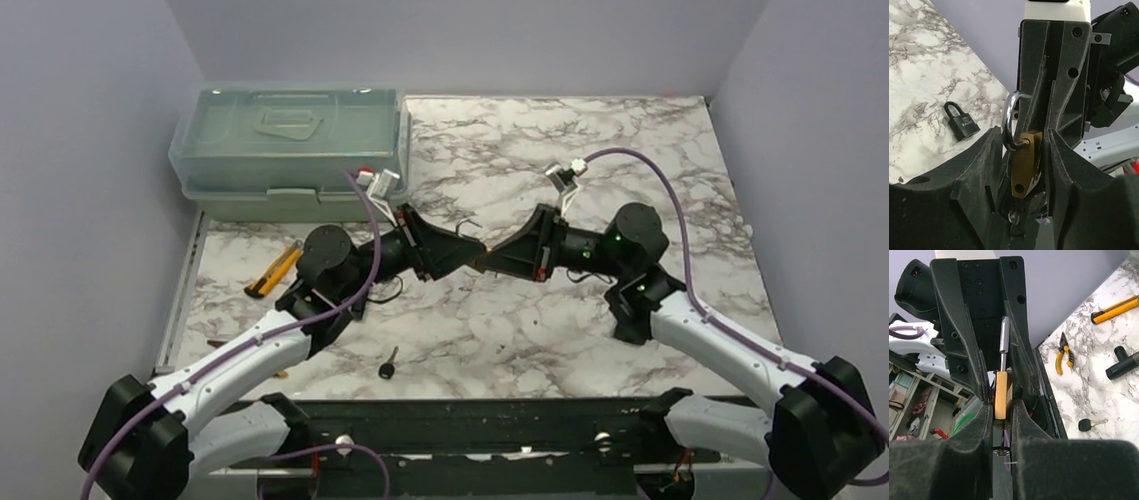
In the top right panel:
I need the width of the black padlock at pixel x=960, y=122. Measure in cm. 4.4 centimetres.
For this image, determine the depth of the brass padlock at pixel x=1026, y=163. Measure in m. 0.139 metres.
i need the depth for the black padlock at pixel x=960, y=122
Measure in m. 0.503 metres.
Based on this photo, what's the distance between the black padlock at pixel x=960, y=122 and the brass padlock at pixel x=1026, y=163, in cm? 39.2 centimetres.
